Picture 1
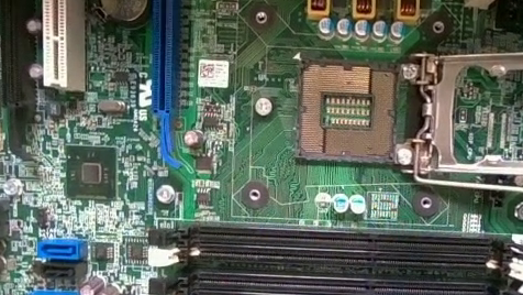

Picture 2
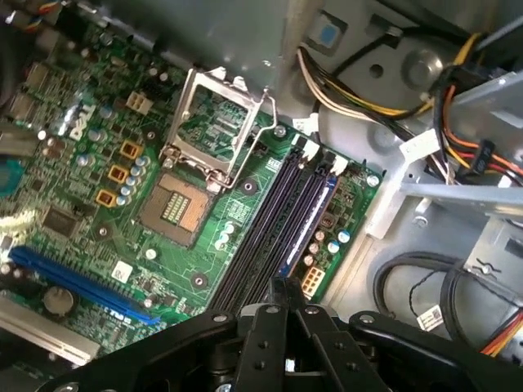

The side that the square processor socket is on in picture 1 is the right.
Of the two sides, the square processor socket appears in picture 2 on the left.
